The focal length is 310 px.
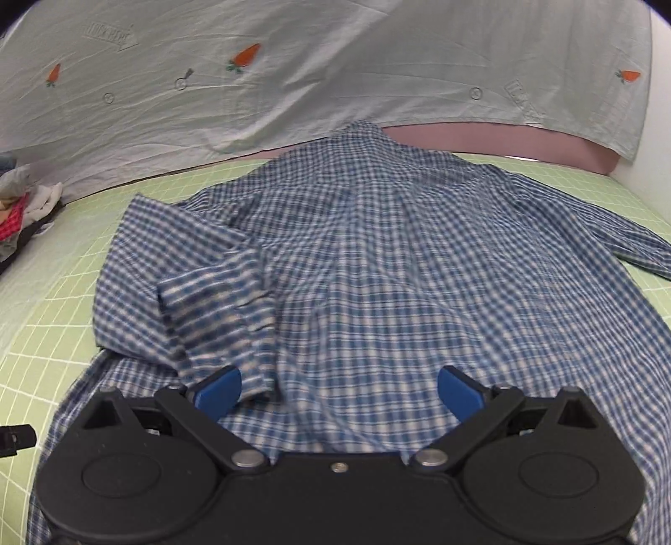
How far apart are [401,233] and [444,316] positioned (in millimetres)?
100

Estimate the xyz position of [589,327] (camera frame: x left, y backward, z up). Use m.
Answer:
(-0.215, -0.213, -0.030)

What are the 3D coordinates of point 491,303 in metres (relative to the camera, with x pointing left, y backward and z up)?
(-0.118, -0.234, -0.008)

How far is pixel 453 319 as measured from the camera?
8.52 inches

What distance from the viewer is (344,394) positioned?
0.601 feet

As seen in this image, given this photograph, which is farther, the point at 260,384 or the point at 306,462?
the point at 260,384

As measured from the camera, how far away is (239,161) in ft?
1.727

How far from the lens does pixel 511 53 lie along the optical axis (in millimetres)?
410

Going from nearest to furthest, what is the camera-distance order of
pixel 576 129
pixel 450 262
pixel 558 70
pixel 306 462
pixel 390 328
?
pixel 306 462
pixel 390 328
pixel 450 262
pixel 558 70
pixel 576 129

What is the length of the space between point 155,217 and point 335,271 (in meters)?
0.193

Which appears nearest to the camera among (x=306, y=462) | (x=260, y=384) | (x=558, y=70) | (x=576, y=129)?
(x=306, y=462)

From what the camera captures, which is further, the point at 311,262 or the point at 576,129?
the point at 576,129

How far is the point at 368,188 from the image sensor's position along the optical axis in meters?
0.337

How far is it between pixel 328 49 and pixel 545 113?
0.466m

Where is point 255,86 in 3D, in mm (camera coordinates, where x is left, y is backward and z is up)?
(155, -452, 364)

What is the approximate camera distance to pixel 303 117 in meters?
0.503

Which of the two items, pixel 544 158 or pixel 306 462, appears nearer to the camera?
pixel 306 462

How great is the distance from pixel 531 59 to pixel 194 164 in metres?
0.712

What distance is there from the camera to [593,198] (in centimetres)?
42.1

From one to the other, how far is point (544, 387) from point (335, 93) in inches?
21.27

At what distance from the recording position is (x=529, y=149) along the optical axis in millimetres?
536

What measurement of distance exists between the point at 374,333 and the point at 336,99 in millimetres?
466

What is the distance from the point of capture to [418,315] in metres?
0.218
